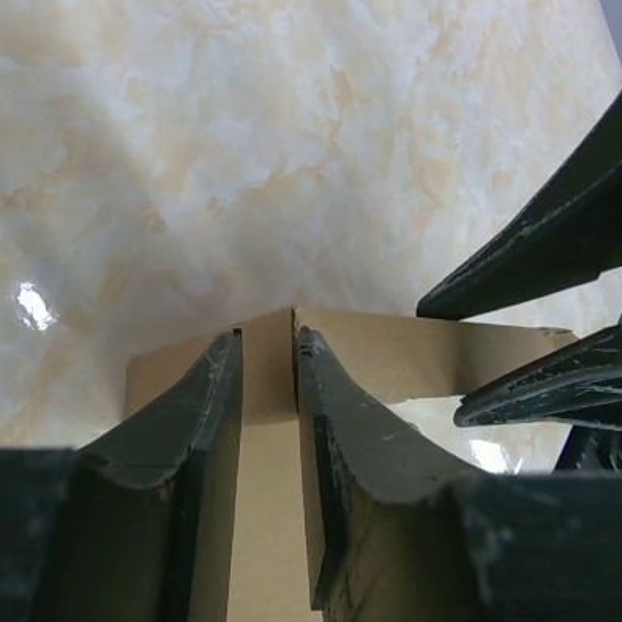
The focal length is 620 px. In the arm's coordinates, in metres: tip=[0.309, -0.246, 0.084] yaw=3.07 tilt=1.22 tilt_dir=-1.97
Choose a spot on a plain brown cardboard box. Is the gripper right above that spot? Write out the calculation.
Plain brown cardboard box: at (403, 357)
Spot straight below the gripper: (254, 348)
Error right in the picture: about 0.045 m
Error up in the picture: about -0.001 m
Picture right, in the arm's axes = (cos(yaw), sin(yaw)) = (cos(3.07), sin(3.07)) = (-0.997, 0.072)
Picture up, in the arm's axes = (-sin(yaw), cos(yaw)) = (-0.072, -0.997)
Move = error right * picture right + error up * picture up = 0.045 * (-0.997, 0.072) + (-0.001) * (-0.072, -0.997) = (-0.045, 0.004) m
Target = tip + move = (0.309, -0.246) + (-0.045, 0.004) = (0.264, -0.242) m
Distance to move = sqrt((-0.045)^2 + 0.004^2) = 0.045 m
Lined up (within 0.02 m)? 0.045 >= 0.02, so no
